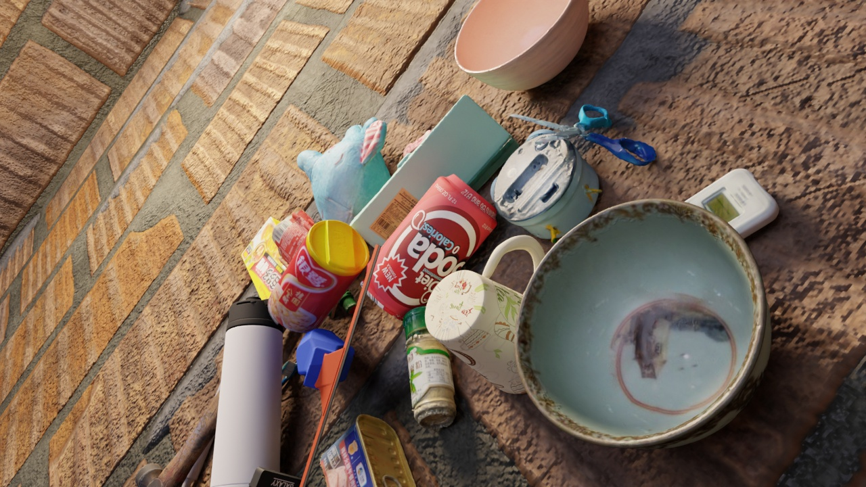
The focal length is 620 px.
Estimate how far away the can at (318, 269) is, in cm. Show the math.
Endpoints: (351, 226), (287, 329)
Physical span ≈ 12.8 cm
Span in pixels = √((351 - 287)² + (329 - 226)²) = 121 px
Distance = focal length · physical span / span in pixels = 620 · 12.8 / 121 = 65.6 cm
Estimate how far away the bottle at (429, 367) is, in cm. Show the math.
Endpoints: (423, 307), (436, 429)
Physical span ≈ 11.2 cm
Span in pixels = √((436 - 423)² + (429 - 307)²) = 123 px
Distance = focal length · physical span / span in pixels = 620 · 11.2 / 123 = 56.5 cm
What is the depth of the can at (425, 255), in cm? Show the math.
Endpoints: (475, 191), (379, 307)
Physical span ≈ 15.0 cm
Span in pixels = √((475 - 379)² + (307 - 191)²) = 151 px
Distance = focal length · physical span / span in pixels = 620 · 15.0 / 151 = 61.6 cm
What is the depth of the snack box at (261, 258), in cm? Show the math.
Endpoints: (272, 217), (262, 299)
Physical span ≈ 11.6 cm
Span in pixels = √((272 - 262)² + (299 - 217)²) = 83 px
Distance = focal length · physical span / span in pixels = 620 · 11.6 / 83 = 86.7 cm
